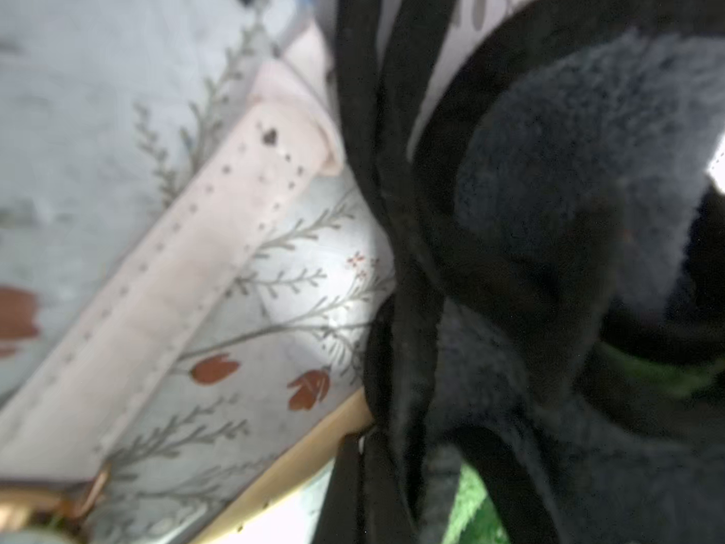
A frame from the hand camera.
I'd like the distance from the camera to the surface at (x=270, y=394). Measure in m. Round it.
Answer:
Approximately 0.07 m.
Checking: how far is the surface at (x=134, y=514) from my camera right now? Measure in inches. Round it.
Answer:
Approximately 3 in.
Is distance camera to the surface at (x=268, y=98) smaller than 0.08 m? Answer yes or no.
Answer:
Yes.
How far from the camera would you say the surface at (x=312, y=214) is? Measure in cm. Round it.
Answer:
Approximately 6 cm.
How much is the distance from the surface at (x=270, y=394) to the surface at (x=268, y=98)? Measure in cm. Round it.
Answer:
Approximately 5 cm.
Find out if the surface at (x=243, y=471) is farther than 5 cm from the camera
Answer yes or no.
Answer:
Yes.
